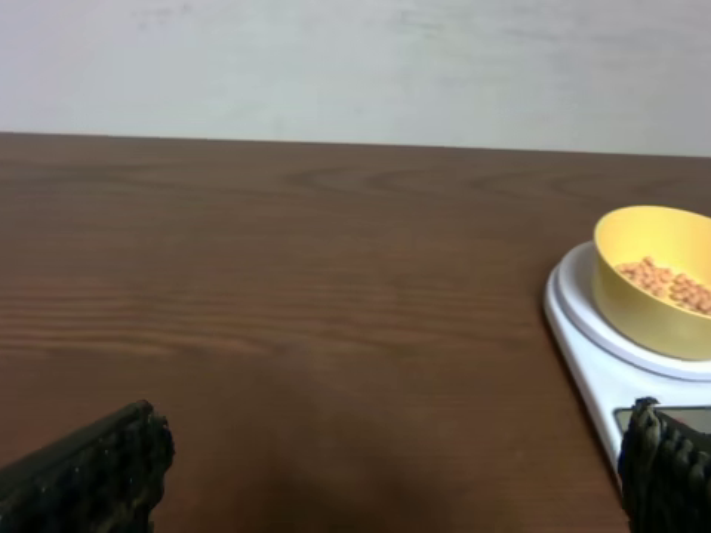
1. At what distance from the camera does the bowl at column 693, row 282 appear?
32.1 cm.
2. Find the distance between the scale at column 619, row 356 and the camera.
28.4 cm.
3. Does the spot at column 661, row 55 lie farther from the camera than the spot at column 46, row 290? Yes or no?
Yes.
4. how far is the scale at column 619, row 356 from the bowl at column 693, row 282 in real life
9.7 cm.
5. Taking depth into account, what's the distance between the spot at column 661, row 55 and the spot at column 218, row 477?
64.0 cm.
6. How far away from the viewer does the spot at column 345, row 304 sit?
36.4 cm.
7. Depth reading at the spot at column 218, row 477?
25.3 cm.
